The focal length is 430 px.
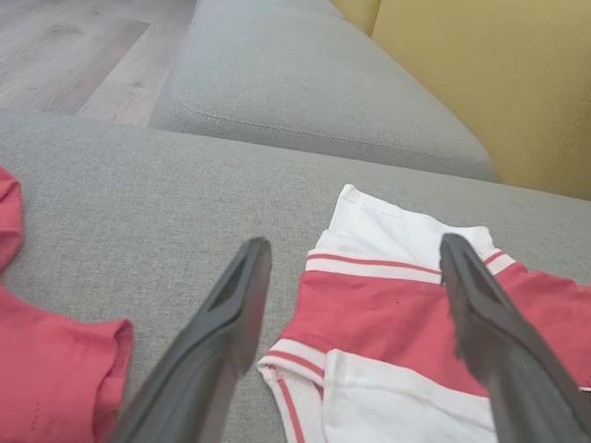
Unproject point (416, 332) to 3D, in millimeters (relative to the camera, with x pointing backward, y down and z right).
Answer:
(-253, 67, 73)

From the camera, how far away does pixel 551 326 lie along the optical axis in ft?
0.903

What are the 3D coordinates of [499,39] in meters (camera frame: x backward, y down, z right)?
(-0.815, -0.371, 0.413)

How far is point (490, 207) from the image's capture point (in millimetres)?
433

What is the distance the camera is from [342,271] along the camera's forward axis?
273mm

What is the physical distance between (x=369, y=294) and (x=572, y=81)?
604mm

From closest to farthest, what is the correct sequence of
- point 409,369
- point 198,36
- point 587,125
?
point 409,369 → point 587,125 → point 198,36

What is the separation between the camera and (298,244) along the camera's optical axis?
1.014 ft

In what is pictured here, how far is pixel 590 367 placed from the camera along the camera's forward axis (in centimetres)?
25.3

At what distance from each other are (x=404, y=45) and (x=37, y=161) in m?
1.158

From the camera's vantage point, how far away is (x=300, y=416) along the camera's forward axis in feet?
0.667

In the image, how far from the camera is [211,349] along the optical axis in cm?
7.8

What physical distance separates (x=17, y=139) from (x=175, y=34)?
1970mm

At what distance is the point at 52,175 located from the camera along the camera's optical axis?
0.327 m

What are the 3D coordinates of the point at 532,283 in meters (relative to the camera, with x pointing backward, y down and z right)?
(-0.293, 0.046, 0.172)

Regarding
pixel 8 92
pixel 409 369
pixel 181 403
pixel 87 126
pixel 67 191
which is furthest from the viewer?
pixel 8 92

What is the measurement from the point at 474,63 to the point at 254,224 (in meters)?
0.784

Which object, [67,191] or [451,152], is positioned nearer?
[67,191]

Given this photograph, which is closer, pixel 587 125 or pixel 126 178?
pixel 126 178

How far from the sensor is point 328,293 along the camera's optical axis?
10.39 inches

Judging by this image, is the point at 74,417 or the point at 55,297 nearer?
the point at 74,417

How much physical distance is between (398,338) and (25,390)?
0.574ft

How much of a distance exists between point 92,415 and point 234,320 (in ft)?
0.374
